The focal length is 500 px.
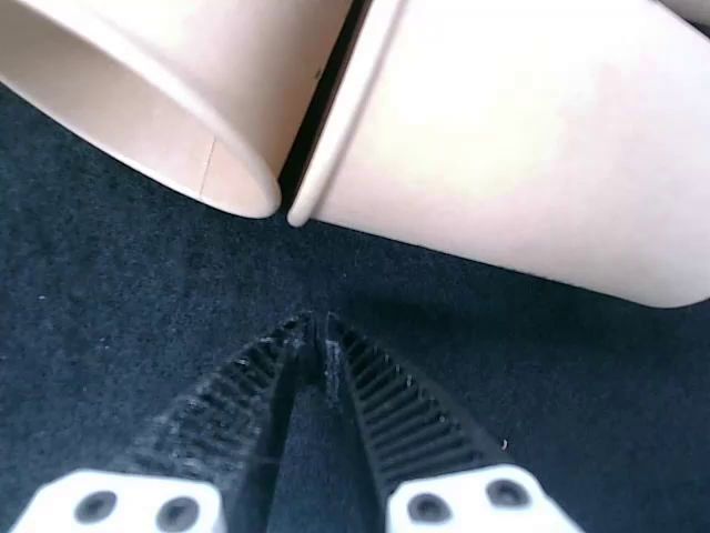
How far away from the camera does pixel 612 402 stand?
0.148 meters

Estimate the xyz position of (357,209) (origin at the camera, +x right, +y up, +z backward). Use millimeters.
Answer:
(-2, 12, -100)

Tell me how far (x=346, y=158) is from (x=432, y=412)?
2.04 inches

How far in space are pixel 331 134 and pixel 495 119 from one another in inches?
1.11

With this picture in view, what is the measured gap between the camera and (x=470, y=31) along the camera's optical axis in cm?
7.7

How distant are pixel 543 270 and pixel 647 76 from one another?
0.047 meters

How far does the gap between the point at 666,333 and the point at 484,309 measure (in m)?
0.055

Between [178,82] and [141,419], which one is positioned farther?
[141,419]

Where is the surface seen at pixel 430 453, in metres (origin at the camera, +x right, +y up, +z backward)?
(0.012, -0.033, -0.090)

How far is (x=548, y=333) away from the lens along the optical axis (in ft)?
0.486

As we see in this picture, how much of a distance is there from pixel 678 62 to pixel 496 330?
0.274 feet

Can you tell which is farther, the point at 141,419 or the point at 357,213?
the point at 141,419

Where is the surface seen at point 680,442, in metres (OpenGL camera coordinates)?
(0.093, -0.052, -0.149)

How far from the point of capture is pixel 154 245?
14.3 cm

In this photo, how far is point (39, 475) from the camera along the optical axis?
13.7cm

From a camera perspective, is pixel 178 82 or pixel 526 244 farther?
pixel 526 244

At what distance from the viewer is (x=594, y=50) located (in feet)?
0.268

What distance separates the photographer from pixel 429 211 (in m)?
0.099

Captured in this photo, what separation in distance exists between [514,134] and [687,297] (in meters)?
0.068

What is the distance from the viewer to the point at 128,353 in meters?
0.140

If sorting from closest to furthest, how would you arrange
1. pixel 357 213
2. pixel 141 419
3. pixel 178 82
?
pixel 178 82
pixel 357 213
pixel 141 419

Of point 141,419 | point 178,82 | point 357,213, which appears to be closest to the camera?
point 178,82

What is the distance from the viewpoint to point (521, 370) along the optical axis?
147 millimetres
